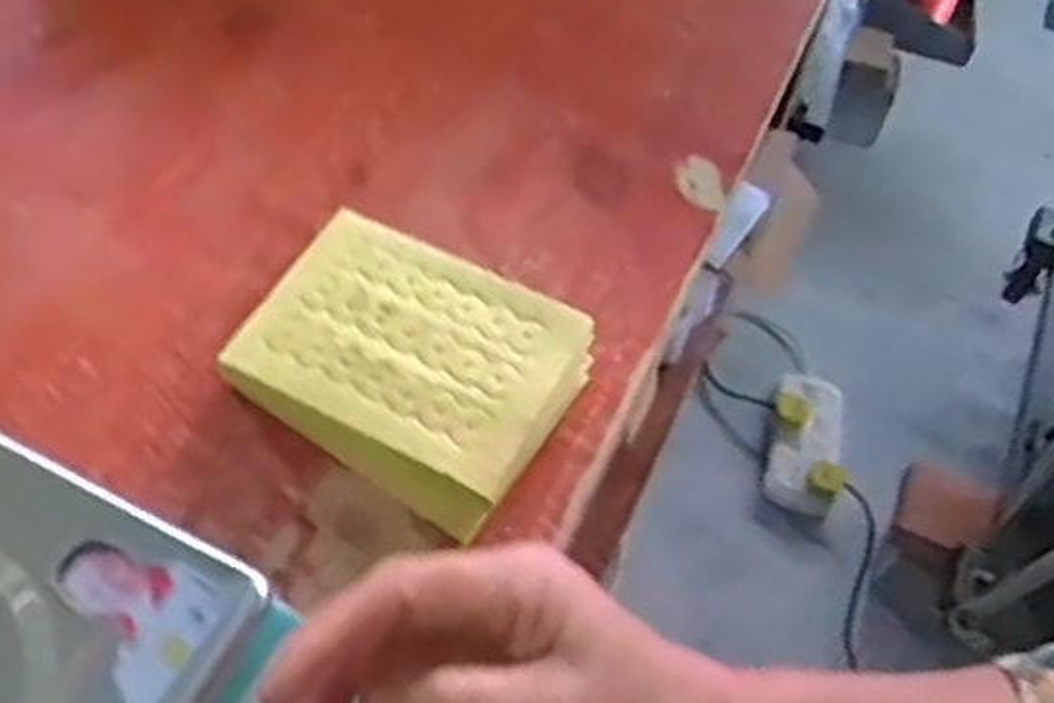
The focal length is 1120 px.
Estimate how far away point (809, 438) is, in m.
1.600
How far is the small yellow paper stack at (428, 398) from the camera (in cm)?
59.9
